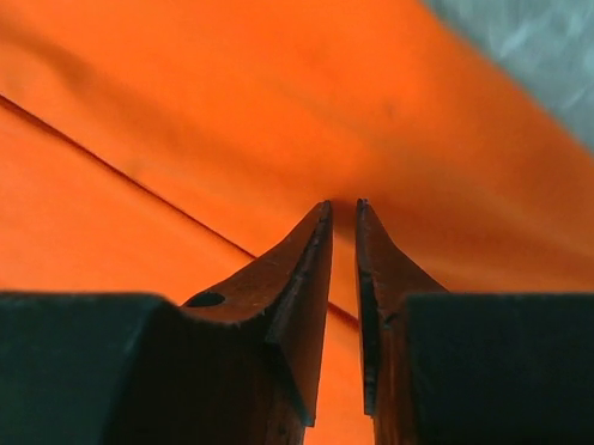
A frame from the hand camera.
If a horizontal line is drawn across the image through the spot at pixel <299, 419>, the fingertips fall above it.
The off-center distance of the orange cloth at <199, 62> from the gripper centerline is 4.4 cm left.
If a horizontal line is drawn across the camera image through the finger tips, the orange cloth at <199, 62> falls above it.
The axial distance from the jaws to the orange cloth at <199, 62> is 3.3 cm.
